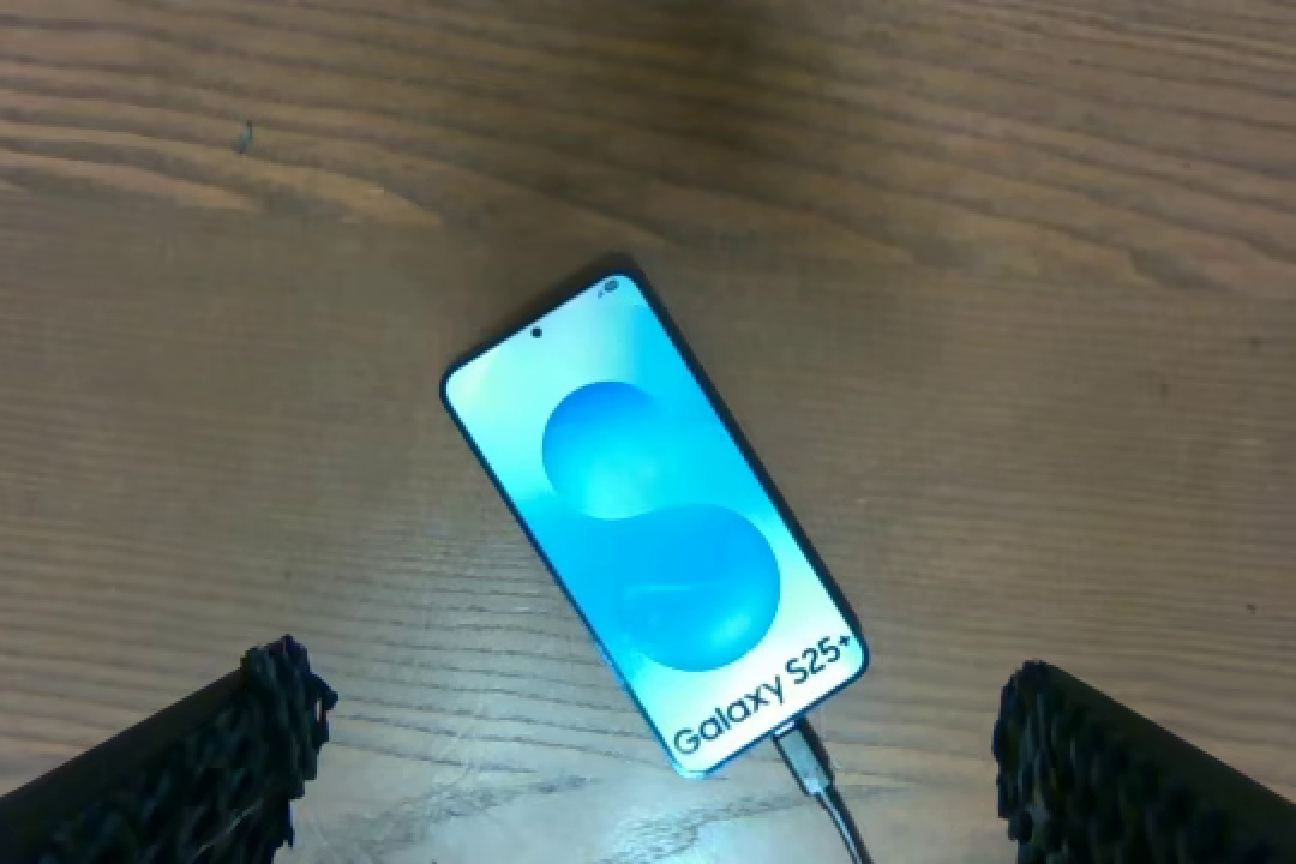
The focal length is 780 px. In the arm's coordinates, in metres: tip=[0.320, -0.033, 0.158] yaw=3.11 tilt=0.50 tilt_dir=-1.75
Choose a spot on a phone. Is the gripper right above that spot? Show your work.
Phone: at (654, 550)
Going straight down, the gripper lands at: (616, 557)
Gap right in the image: about 0.012 m
Gap up in the image: about 0.001 m
Image right, in the arm's axes = (cos(yaw), sin(yaw)) = (cos(3.11), sin(3.11)) = (-1.000, 0.032)
Image up, in the arm's axes = (-sin(yaw), cos(yaw)) = (-0.032, -1.000)
Move = gap right * image right + gap up * image up = 0.012 * (-1.000, 0.032) + 0.001 * (-0.032, -1.000) = (-0.012, -0.001) m
Target = tip + move = (0.320, -0.033) + (-0.012, -0.001) = (0.308, -0.034) m
Distance to move = sqrt((-0.012)^2 + (-0.001)^2) = 0.012 m
Lined up (within 0.02 m)? 0.012 < 0.02, so yes
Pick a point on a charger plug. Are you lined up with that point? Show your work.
Charger plug: at (805, 766)
Going straight down, the gripper lands at: (616, 557)
Gap right in the image: about 0.064 m
Gap up in the image: about -0.071 m
Image right, in the arm's axes = (cos(yaw), sin(yaw)) = (cos(3.11), sin(3.11)) = (-1.000, 0.032)
Image up, in the arm's axes = (-sin(yaw), cos(yaw)) = (-0.032, -1.000)
Move = gap right * image right + gap up * image up = 0.064 * (-1.000, 0.032) + (-0.071) * (-0.032, -1.000) = (-0.062, 0.073) m
Target = tip + move = (0.320, -0.033) + (-0.062, 0.073) = (0.258, 0.040) m
Distance to move = sqrt((-0.062)^2 + 0.073^2) = 0.096 m
Lined up (within 0.02 m)? 0.096 >= 0.02, so no
